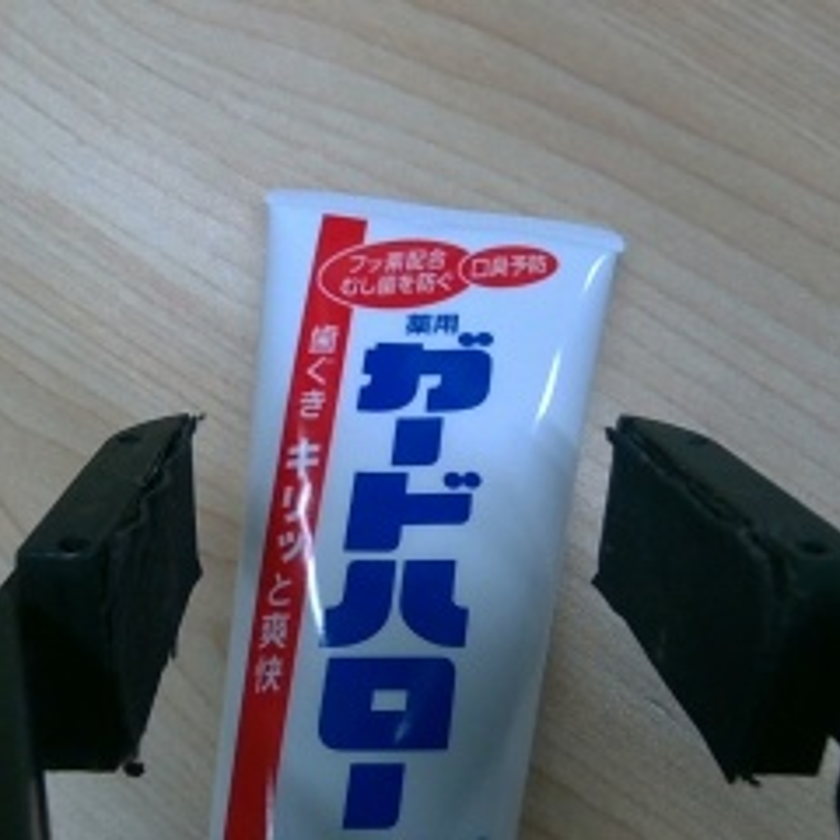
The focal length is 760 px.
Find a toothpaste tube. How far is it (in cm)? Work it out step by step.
Location: (432, 306)
Edge pixels: (248, 513), (562, 542)
Size in pixels = √((562 - 248)² + (542 - 513)²) = 315 px
Real size ≈ 4.6 cm
Depth = focal length · real size / size in pixels = 760 · 4.6 / 315 = 11.1 cm
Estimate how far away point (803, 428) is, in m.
0.130
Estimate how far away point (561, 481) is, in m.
0.115
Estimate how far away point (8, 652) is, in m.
0.061
